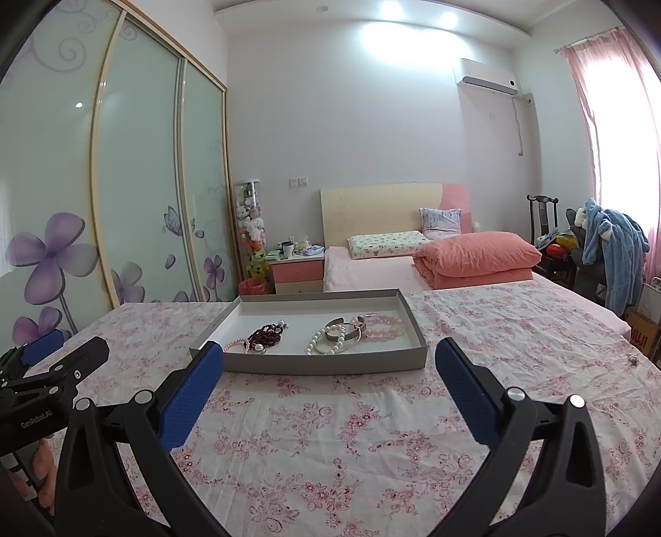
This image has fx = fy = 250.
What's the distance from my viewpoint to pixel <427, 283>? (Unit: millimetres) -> Estimated at 1378 millimetres.
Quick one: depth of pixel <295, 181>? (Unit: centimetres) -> I'd say 228.1 centimetres.
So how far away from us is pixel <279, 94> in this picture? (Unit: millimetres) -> 2043 millimetres or so.
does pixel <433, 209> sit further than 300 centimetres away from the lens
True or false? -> False.
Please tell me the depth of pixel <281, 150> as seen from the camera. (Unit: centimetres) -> Close to 220.0 centimetres.
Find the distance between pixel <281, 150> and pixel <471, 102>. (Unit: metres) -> Best guess: 2.106 metres.
